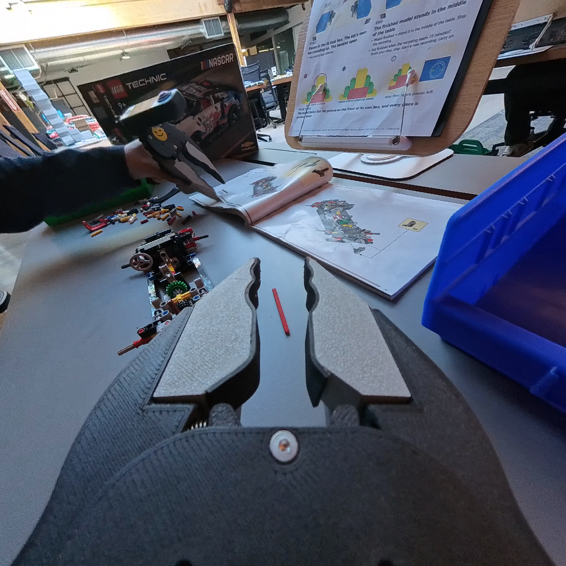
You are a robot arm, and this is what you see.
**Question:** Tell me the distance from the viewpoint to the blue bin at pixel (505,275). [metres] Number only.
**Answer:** 0.215

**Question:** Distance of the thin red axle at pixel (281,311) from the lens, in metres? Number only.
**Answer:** 0.236

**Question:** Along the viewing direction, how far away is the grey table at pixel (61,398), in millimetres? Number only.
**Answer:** 215

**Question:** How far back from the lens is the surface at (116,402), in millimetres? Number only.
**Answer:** 61

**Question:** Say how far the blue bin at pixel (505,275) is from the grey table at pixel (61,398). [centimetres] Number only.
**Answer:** 41.8

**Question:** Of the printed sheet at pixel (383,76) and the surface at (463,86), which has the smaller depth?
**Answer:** surface at (463,86)

